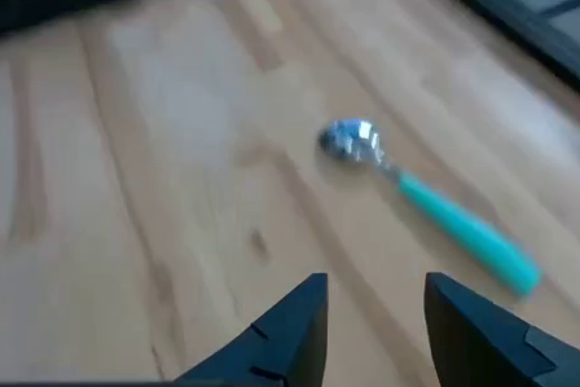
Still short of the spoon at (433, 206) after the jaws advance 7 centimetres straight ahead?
Yes.
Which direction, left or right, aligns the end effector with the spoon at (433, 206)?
Right!
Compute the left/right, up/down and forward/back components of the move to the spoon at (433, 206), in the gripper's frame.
Right 4.6 centimetres, then down 3.0 centimetres, then forward 17.1 centimetres.
